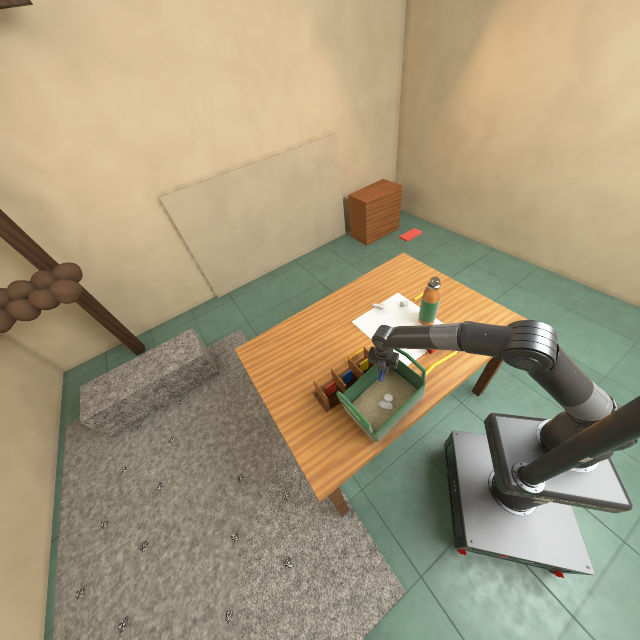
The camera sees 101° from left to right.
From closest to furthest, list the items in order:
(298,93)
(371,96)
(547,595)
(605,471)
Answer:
(605,471)
(547,595)
(298,93)
(371,96)

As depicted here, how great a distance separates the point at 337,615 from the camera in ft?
4.14

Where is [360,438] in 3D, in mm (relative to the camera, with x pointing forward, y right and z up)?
(1088, 167, -488)

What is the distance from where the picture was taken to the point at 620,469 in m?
1.48

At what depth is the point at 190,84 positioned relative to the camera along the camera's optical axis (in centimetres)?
196.0

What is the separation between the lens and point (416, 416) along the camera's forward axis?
3.653 feet

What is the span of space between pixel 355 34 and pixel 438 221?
2020 millimetres

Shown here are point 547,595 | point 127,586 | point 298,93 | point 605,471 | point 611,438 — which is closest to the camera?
point 611,438

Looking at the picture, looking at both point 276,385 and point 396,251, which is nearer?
point 276,385

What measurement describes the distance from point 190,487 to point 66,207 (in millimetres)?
2207

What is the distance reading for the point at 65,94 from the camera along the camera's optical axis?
1671 millimetres

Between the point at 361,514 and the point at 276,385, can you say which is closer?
the point at 276,385

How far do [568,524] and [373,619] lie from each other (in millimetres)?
979

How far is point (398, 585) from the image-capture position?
129.8cm

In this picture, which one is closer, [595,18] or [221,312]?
[595,18]

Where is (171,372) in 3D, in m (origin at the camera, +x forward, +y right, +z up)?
(2.013, -1.132, -0.400)

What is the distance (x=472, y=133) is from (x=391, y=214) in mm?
1041

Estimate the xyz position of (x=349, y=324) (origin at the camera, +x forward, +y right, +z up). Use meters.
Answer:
(1.508, 0.169, -0.026)

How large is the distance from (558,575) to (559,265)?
7.894 feet

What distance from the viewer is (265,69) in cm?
215.4

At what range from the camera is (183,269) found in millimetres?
2692

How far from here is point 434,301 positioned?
1281 millimetres

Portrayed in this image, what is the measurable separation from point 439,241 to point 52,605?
4180mm
